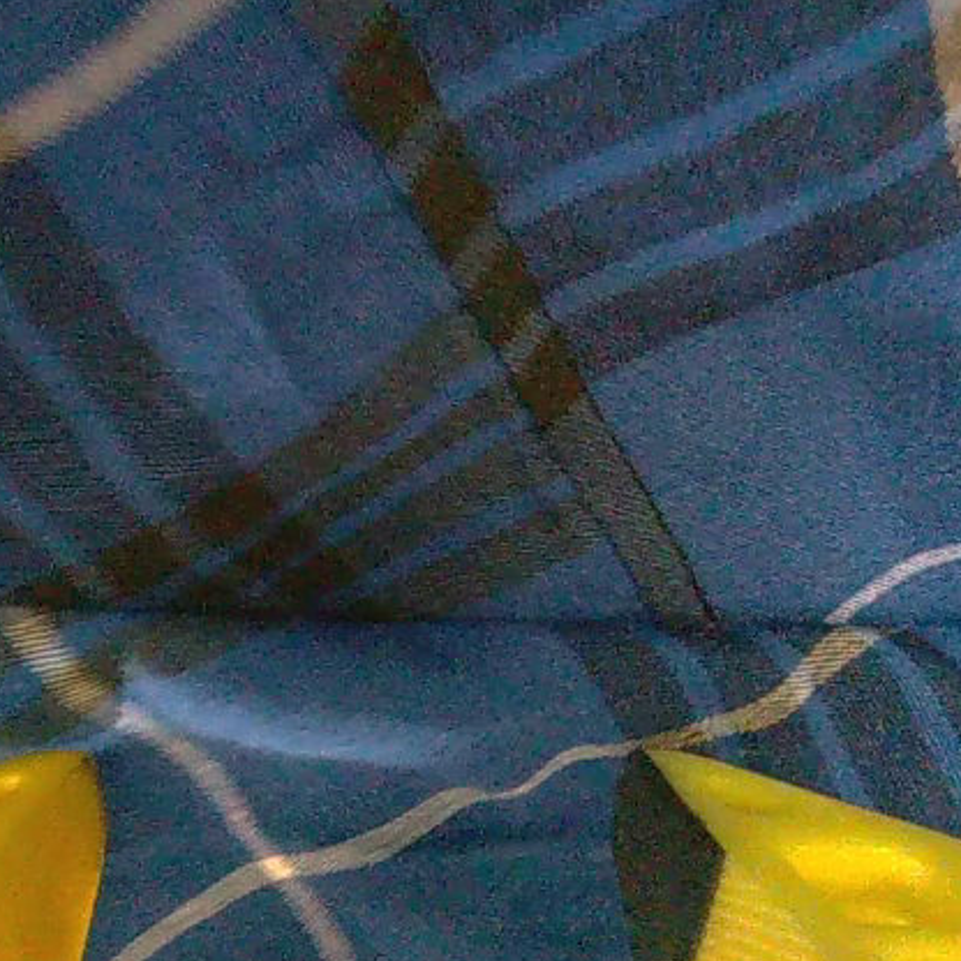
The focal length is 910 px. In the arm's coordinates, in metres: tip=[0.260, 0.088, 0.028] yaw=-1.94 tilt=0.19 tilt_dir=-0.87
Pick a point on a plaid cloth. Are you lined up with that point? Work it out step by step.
Plaid cloth: at (322, 370)
Where the gripper would land: (361, 780)
Offset right in the picture ~ -0.004 m
Offset up in the picture ~ 0.043 m
Picture right, in the arm's axes = (cos(yaw), sin(yaw)) = (cos(-1.94), sin(-1.94)) = (-0.361, -0.933)
Picture up, in the arm's axes = (-sin(yaw), cos(yaw)) = (0.933, -0.361)
Move = offset right * picture right + offset up * picture up = -0.004 * (-0.361, -0.933) + 0.043 * (0.933, -0.361) = (0.042, -0.012) m
Target = tip + move = (0.260, 0.088) + (0.042, -0.012) = (0.302, 0.076) m
Distance to move = sqrt(0.042**2 + (-0.012)**2) = 0.044 m
Lined up (within 0.02 m)? 0.044 >= 0.02, so no
